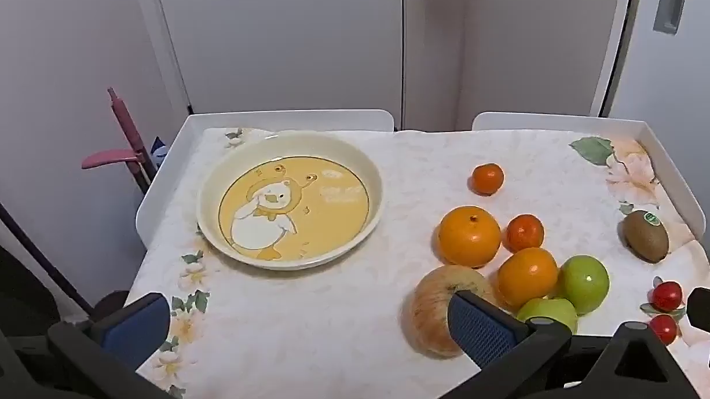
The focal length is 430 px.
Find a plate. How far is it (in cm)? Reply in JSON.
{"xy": [289, 201], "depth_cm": 47.6}
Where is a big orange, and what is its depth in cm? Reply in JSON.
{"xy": [527, 277], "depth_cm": 32.6}
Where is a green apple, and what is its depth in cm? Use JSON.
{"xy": [585, 279], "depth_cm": 31.6}
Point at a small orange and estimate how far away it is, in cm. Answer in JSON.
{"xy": [469, 232], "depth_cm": 37.1}
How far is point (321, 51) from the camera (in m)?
1.322
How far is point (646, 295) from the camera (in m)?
0.333
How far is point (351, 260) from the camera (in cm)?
41.5
